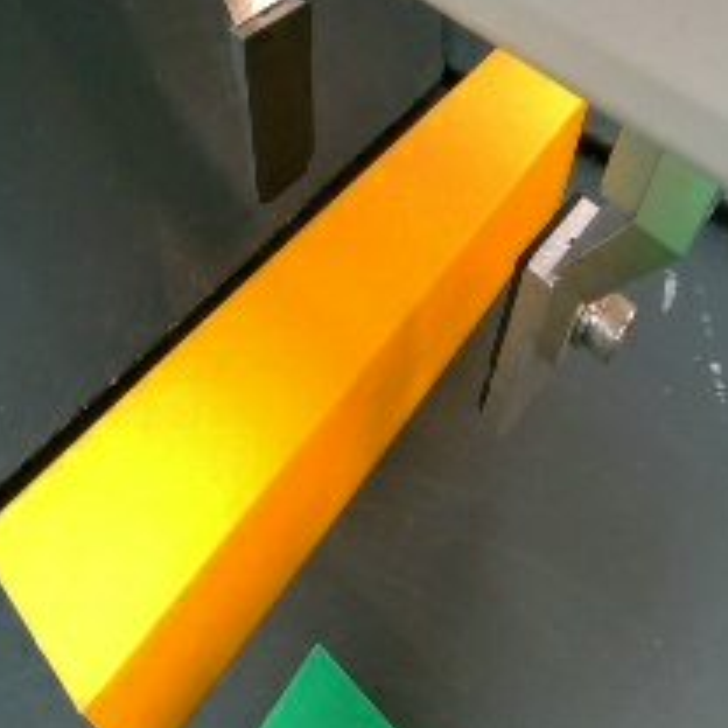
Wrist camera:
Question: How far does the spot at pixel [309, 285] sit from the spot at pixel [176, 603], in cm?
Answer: 6.6 centimetres

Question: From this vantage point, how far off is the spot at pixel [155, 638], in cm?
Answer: 9.6 centimetres

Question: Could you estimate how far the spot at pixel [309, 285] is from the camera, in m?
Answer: 0.139 metres

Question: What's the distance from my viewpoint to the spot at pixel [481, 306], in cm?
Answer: 18.0 centimetres

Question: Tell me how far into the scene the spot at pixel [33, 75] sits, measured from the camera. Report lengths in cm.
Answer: 14.9 centimetres

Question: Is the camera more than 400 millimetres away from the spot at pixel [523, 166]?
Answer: no

